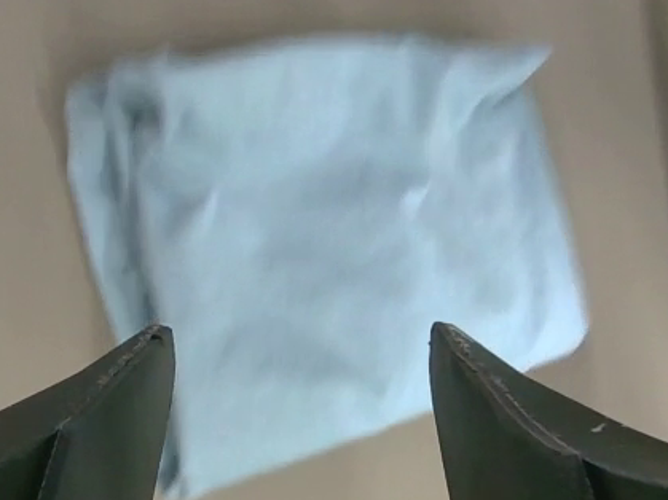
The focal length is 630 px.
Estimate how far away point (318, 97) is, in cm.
29.7
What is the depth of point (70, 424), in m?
0.086
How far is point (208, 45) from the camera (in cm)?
30.8
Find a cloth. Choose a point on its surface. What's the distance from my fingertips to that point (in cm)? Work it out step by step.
Where the fingertips would meet: at (299, 339), depth ≈ 14.9 cm
Cloth: at (295, 203), depth ≈ 29.9 cm
Forward = object depth − fingertip depth = 29.9 − 14.9 = 15.0 cm
Right of the fingertips ≈ -0.1 cm
Down from the fingertips ≈ -4.6 cm
Distance = √(forward² + right² + down²) = √(15.0² + (-0.1)² + (-4.6)²) = 15.7 cm
